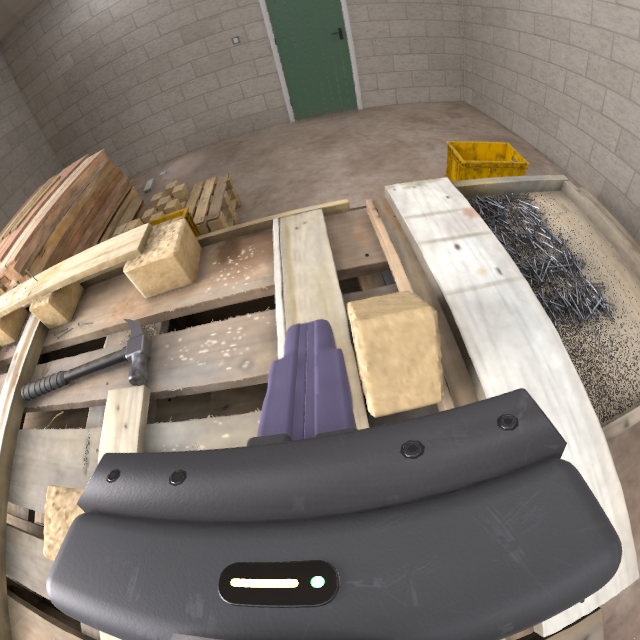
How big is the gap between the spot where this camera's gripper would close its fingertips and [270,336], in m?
0.267

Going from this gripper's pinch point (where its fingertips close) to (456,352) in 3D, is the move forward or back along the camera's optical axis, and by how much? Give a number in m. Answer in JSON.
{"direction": "forward", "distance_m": 0.176}

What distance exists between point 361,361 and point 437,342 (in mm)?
69

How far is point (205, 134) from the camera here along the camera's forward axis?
325.5 cm

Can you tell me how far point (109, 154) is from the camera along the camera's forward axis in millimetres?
3116

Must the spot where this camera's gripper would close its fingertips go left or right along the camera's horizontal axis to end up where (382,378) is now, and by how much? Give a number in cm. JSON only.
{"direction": "right", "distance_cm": 5.9}

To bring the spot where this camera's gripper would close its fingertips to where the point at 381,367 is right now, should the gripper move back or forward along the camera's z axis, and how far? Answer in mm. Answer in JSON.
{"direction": "forward", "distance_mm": 117}

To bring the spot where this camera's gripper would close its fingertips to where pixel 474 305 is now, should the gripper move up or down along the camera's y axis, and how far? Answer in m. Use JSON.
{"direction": "up", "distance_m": 0.026}

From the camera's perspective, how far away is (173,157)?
3.404 m

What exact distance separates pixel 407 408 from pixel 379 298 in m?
0.119

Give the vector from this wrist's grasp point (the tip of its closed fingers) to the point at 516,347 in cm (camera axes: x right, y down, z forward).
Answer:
(21.4, 2.0, 14.1)

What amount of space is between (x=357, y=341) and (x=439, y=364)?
0.258 feet

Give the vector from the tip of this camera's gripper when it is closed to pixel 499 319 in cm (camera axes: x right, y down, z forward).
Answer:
(20.6, -1.0, 16.4)

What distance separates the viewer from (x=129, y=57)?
2214 mm

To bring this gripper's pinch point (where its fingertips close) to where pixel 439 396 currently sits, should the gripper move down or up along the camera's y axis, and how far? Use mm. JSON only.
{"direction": "down", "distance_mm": 62}

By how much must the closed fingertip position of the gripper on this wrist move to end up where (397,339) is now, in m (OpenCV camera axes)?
(0.070, 0.007, 0.111)

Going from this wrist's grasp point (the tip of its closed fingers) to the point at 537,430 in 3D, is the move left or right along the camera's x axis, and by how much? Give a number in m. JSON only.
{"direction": "right", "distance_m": 0.047}

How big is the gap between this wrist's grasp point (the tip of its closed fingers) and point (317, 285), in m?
0.274

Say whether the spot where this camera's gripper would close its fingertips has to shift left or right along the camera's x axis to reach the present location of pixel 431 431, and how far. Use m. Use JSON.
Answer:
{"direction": "right", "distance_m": 0.026}

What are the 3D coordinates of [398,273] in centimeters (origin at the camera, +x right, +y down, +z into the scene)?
(10.3, -6.1, 40.4)
